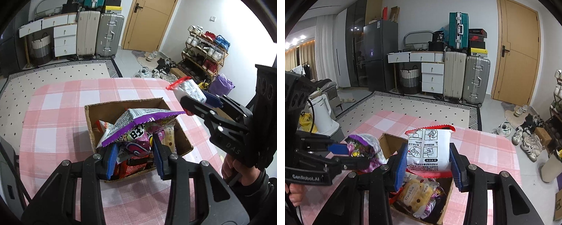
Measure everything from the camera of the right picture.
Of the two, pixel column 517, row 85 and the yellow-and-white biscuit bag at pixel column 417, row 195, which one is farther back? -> Pixel column 517, row 85.
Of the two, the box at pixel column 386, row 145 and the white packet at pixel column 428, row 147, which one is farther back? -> The box.
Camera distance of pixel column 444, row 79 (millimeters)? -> 1780 millimeters.
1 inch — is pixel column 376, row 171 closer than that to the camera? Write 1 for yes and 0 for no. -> 0
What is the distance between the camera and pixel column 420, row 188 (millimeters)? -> 183 millimeters.
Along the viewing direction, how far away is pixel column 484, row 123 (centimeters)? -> 139 centimeters.
